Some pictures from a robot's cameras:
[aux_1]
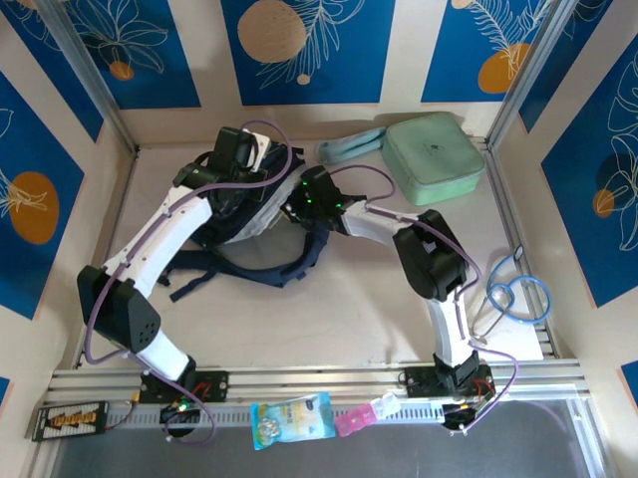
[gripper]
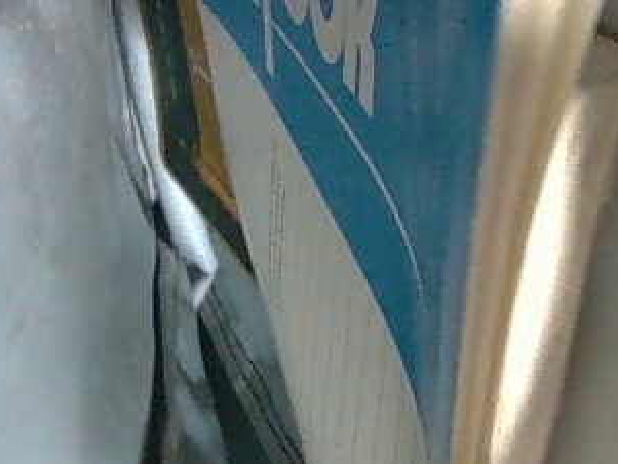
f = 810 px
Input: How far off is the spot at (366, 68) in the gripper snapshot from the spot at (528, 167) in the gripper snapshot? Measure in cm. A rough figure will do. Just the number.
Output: 4
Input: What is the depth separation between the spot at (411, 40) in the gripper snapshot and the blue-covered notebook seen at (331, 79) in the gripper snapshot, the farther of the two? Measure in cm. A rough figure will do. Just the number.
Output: 3
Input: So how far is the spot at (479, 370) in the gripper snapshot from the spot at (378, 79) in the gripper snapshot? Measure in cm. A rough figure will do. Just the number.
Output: 4
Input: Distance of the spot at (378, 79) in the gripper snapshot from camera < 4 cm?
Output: No
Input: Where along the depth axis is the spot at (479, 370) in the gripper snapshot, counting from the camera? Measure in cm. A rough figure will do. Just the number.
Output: 6
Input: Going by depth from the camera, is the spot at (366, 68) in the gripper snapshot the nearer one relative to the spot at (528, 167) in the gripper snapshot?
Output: No
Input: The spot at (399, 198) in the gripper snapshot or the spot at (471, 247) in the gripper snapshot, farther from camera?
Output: spot at (399, 198) in the gripper snapshot
